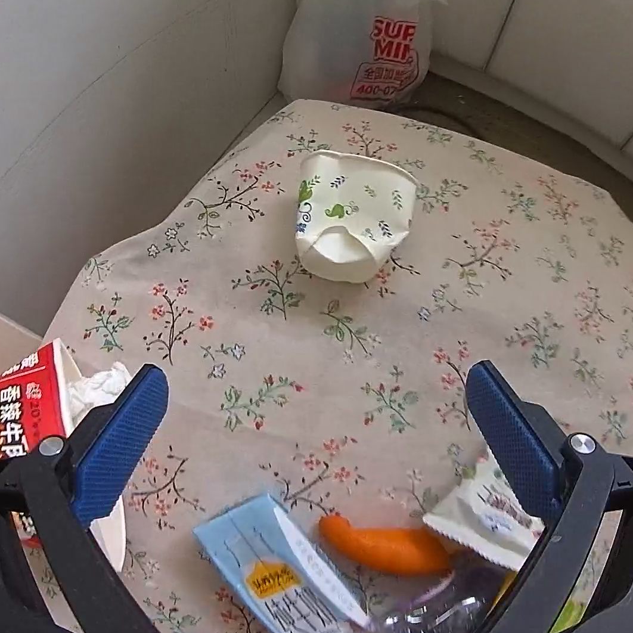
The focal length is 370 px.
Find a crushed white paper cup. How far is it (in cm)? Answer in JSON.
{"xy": [351, 217], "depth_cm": 24.1}
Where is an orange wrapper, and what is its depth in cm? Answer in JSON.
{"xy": [384, 548], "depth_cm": 15.9}
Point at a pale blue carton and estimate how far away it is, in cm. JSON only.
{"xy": [277, 575], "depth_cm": 14.1}
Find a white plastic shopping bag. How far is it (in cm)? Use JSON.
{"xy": [360, 3], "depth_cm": 49.1}
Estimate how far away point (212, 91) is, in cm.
50.9
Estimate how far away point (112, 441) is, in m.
0.071
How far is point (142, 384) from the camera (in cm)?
9.1
